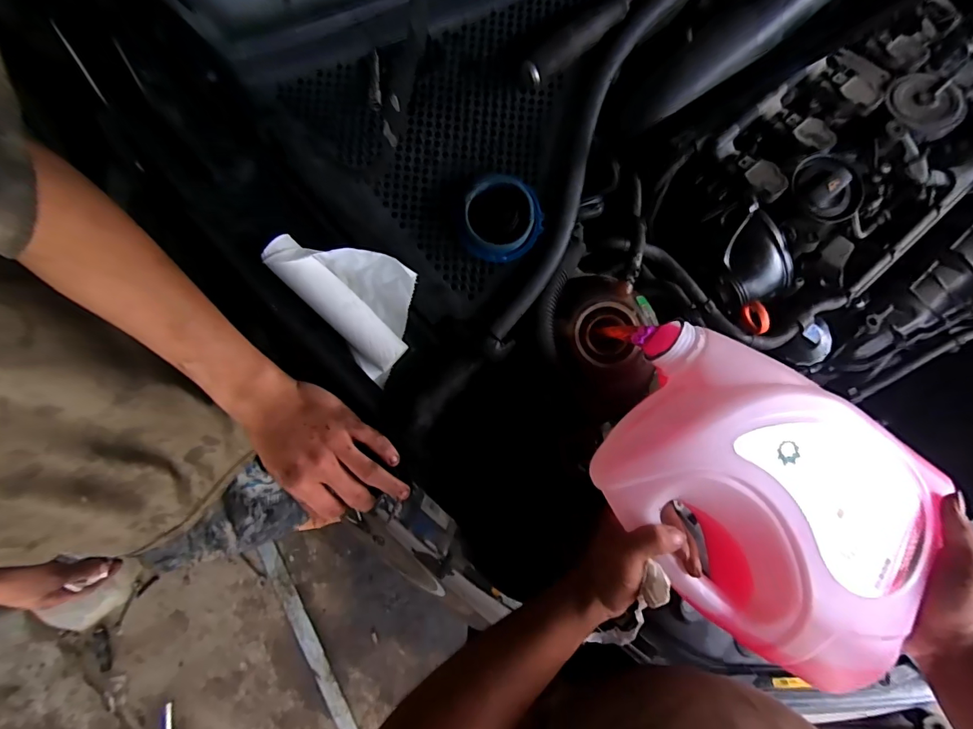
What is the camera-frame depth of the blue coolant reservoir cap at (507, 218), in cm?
41.0
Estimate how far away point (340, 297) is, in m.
0.412
